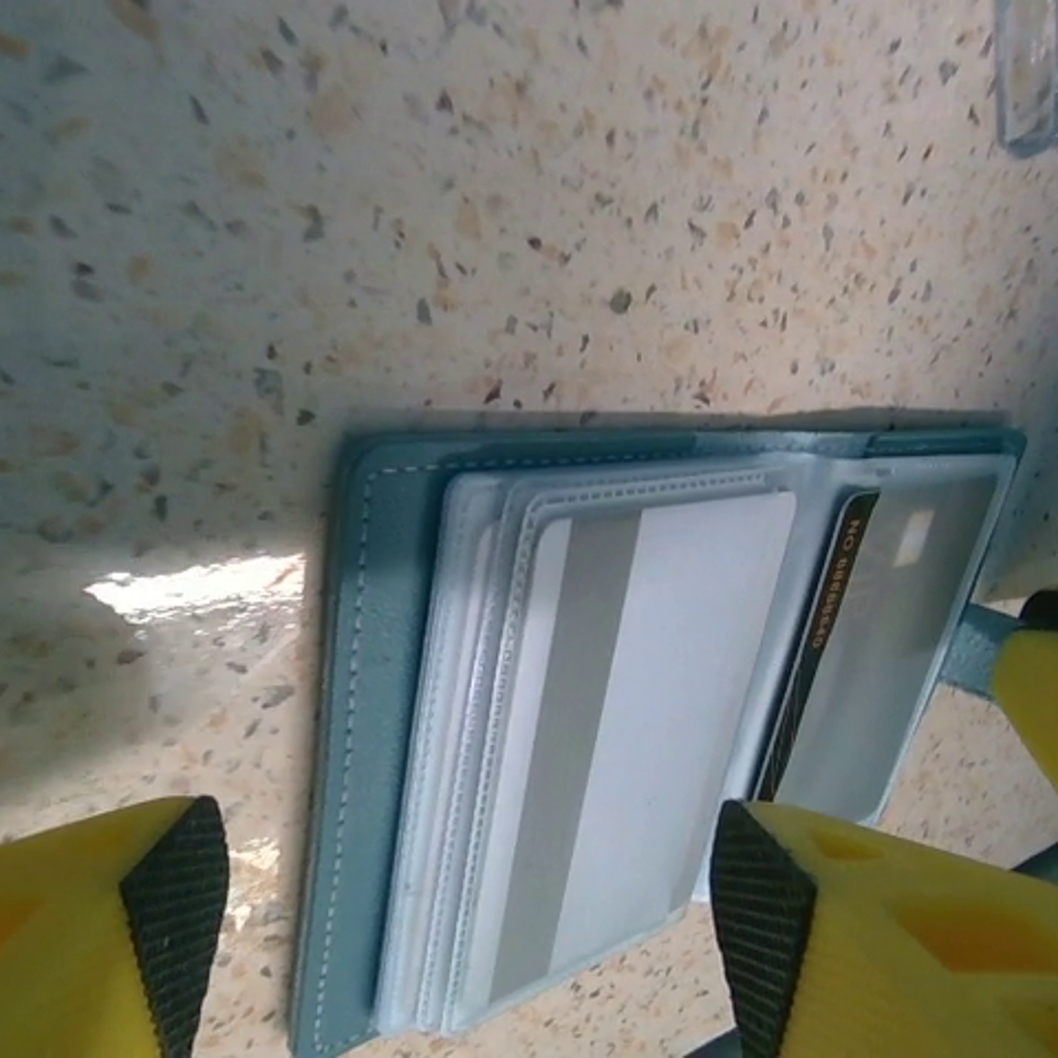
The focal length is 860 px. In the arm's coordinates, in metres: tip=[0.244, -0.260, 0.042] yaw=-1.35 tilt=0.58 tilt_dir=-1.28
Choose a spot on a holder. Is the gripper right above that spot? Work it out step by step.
Holder: at (358, 728)
Going straight down, the gripper lands at: (362, 720)
Error right in the image ≈ 0.000 m
Error up in the image ≈ -0.001 m
Image right, in the arm's axes = (cos(yaw), sin(yaw)) = (cos(-1.35), sin(-1.35)) = (0.219, -0.976)
Image up, in the arm's axes = (-sin(yaw), cos(yaw)) = (0.976, 0.219)
Move = error right * image right + error up * image up = 0.000 * (0.219, -0.976) + (-0.001) * (0.976, 0.219) = (-0.001, 0.000) m
New position = tip + move = (0.244, -0.260) + (-0.001, 0.000) = (0.243, -0.260) m
Distance to move = sqrt((-0.001)^2 + 0.000^2) = 0.001 m
Lined up (within 0.02 m)? 0.001 < 0.02, so yes
